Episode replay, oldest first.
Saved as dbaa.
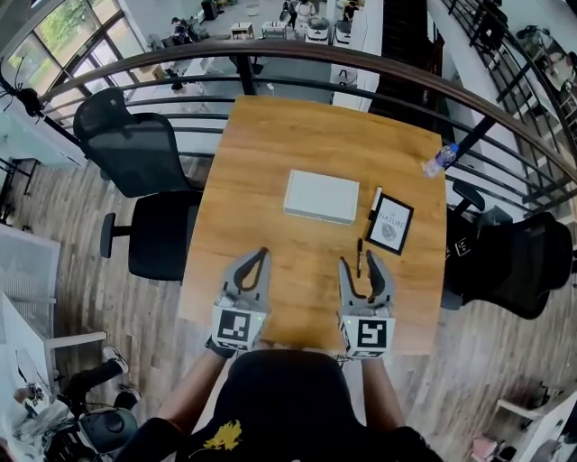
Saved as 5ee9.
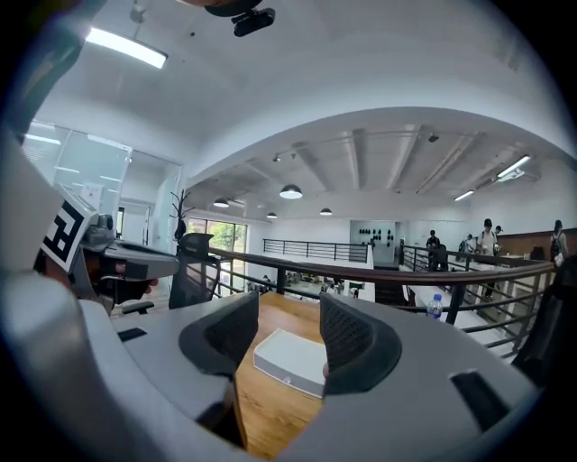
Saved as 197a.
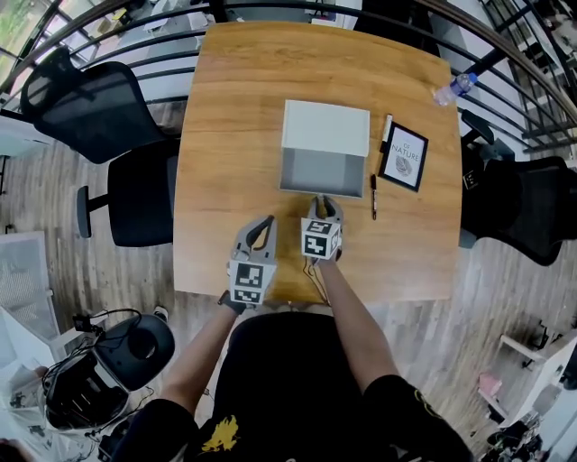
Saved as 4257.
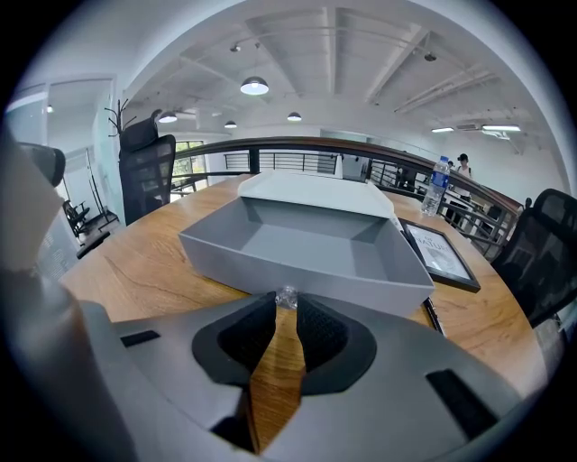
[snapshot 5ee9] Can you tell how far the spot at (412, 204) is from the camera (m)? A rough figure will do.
around 4.4 meters

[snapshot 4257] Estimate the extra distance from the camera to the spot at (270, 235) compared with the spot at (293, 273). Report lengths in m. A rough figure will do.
around 0.1 meters

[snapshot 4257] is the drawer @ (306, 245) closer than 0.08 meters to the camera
no

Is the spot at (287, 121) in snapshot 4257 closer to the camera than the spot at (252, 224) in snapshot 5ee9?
yes

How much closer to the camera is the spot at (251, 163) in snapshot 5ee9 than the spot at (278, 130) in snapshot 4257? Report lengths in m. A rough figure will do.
1.2 meters

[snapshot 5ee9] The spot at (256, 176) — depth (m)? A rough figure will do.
around 4.9 meters

